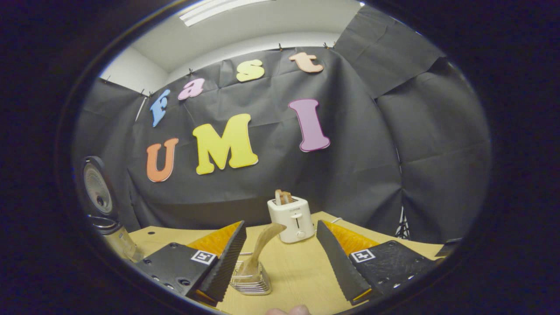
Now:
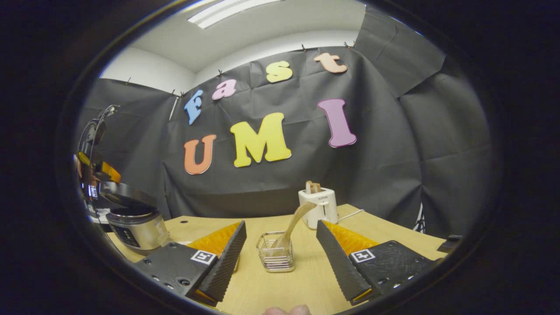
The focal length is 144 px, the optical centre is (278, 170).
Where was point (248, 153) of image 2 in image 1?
[211, 159]
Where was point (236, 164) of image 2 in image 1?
[198, 171]
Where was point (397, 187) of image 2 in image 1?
[375, 191]
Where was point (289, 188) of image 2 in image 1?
[257, 198]
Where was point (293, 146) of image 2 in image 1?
[260, 150]
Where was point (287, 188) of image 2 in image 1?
[254, 198]
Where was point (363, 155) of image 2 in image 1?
[337, 159]
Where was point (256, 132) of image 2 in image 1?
[220, 135]
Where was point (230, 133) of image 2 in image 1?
[193, 137]
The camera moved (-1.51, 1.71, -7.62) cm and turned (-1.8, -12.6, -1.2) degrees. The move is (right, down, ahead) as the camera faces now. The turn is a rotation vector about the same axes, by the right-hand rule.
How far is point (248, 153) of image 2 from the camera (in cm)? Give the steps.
Match in image 1: (211, 159)
Lens distortion: too large to triangulate
Estimated depth: about 84.8 cm
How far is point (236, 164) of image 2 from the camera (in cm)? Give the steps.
Match in image 1: (198, 171)
Lens distortion: too large to triangulate
Estimated depth: about 86.3 cm
